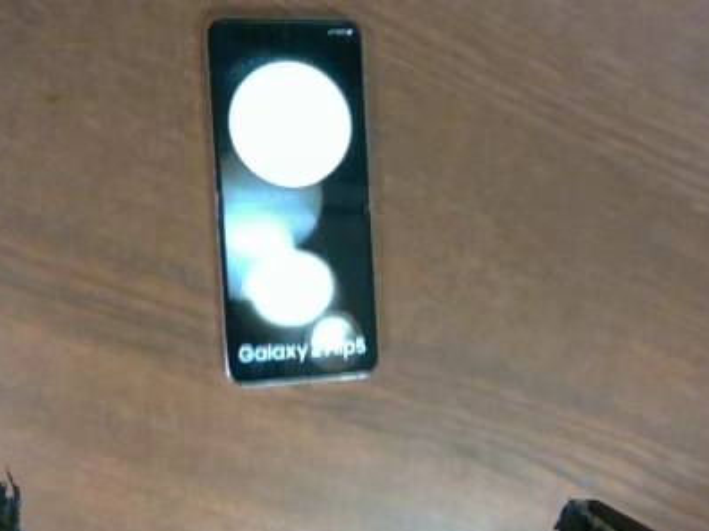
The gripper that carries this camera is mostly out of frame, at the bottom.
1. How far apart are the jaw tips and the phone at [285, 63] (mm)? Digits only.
231
